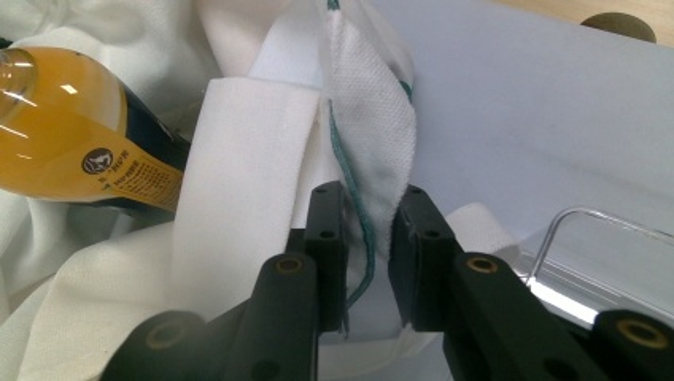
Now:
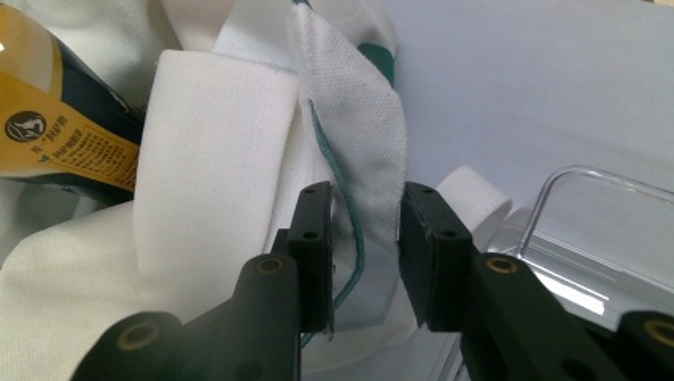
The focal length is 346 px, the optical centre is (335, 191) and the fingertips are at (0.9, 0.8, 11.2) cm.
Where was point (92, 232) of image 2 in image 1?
[135, 246]
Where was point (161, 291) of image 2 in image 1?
[189, 295]
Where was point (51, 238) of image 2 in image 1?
[100, 251]
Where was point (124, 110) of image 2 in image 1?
[170, 139]
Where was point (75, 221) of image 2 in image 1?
[121, 237]
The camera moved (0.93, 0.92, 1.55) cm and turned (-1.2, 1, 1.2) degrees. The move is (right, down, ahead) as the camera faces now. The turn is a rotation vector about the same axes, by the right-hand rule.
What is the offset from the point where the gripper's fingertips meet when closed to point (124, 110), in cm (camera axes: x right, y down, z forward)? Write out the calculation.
Same point in image 1: (170, 139)
Lens distortion: small
Without the rotation = (170, 139) rotated by (1.2, -1, -1.2) degrees = (161, 135)
Shift in x = 161 - 124 = 37 px
Pixels from centre = 161 - 335 = -174 px
Depth = (focal length · move right - pixels from centre · move ahead) / shift = (346 · 0.93 - (-174) · 1.55) / 37 = (321.78 - (-269.7)) / 37 = 591.48 / 37 = 16.0 cm
Right of the camera = (x - centre x) · depth / focal length = (124 - 335) · 16.0 / 346 = -9.8 cm
Down from the camera = (y - centre y) · depth / focal length = (110 - 191) · 16.0 / 346 = -3.7 cm
Offset = (right, down, depth) - fingertips = (-9.8, -3.7, 16.0) - (0.9, 0.8, 11.2) = (-10.7, -4.5, 4.8) cm
Between the fingers? no
